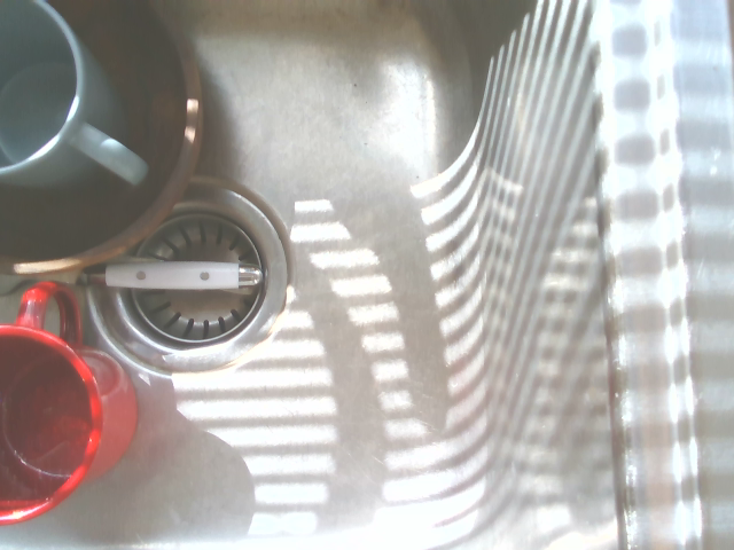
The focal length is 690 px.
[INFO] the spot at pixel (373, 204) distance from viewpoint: 40.4 cm
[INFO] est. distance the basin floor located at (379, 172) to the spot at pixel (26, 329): 20.1 cm
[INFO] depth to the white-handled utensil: 38.9 cm
